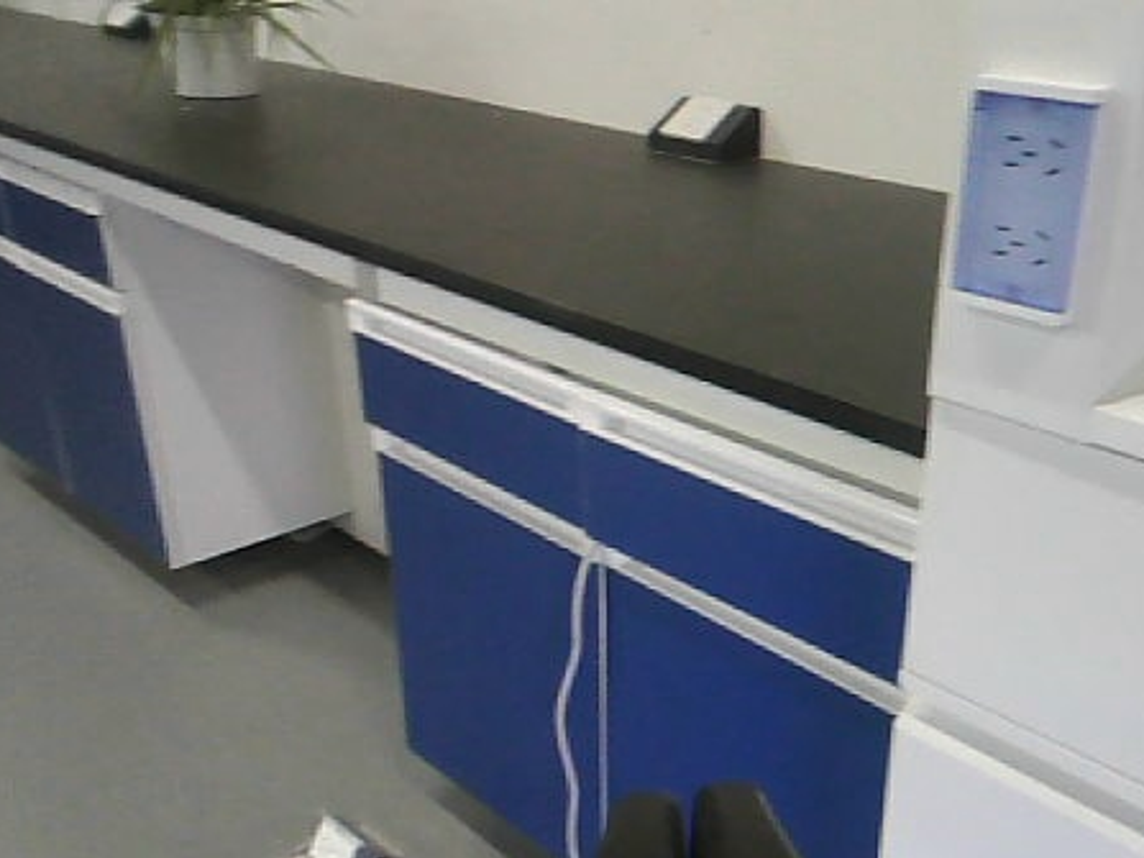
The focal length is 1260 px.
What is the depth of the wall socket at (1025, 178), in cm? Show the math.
True size ≈ 10.6 cm
Opposite edges: (1008, 303), (1039, 85)
Apparent size = √((1039 − 1008)² + (303 − 85)²) = 220 px
Depth = focal length × true size / apparent size = 1260 × 10.6 / 220 = 60.7 cm
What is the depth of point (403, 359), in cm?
134.0
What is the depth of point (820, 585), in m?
1.006
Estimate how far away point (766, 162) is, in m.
1.722
